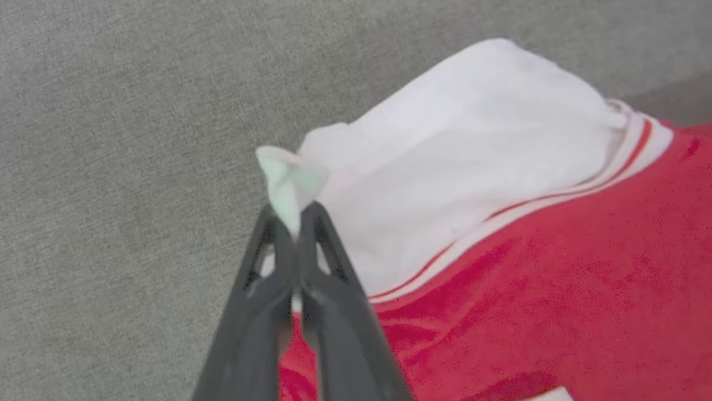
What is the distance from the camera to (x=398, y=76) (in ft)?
0.705

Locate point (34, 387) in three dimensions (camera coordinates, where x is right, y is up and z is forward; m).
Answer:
(-0.161, -0.095, 0.216)

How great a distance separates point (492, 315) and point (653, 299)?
77 millimetres

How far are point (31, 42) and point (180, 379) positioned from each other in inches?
7.31

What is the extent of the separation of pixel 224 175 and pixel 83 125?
76 millimetres

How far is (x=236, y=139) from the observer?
8.35 inches

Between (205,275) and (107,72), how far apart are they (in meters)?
0.112

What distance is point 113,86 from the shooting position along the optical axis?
20.6 cm

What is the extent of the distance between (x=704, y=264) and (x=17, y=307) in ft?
1.083

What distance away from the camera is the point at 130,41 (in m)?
0.205

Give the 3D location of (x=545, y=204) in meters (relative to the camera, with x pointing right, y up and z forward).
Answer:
(0.079, -0.001, 0.207)

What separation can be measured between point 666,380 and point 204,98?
10.07 inches

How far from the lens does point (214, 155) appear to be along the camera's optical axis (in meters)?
0.212

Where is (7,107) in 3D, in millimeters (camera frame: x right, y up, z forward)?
(-177, 46, 204)

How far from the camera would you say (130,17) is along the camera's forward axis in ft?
0.670

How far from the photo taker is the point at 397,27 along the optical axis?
21.3 cm

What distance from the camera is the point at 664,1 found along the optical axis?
22.2 cm

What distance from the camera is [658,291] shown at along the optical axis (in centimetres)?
22.8
